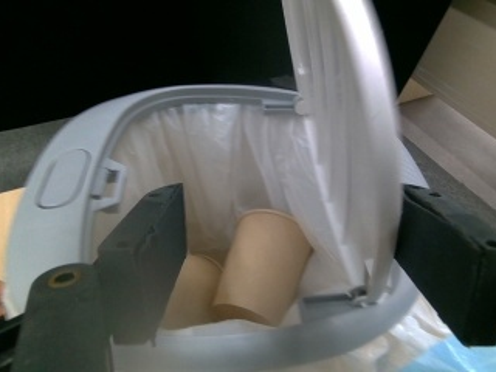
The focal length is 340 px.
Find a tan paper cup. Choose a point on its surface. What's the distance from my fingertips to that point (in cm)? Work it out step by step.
Where the fingertips would meet: at (286, 205), depth ≈ 11.2 cm
Tan paper cup: at (270, 251), depth ≈ 26.4 cm
Ahead = object depth - fingertip depth = 26.4 - 11.2 = 15.2 cm
Right of the fingertips ≈ 0.0 cm
Down from the fingertips ≈ 4.5 cm
Total distance = sqrt(ahead^2 + right^2 + down^2) = sqrt(15.2^2 + 0.0^2 + 4.5^2) = 15.9 cm
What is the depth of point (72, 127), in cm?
20.7
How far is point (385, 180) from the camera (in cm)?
8.8
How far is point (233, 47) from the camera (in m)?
1.174
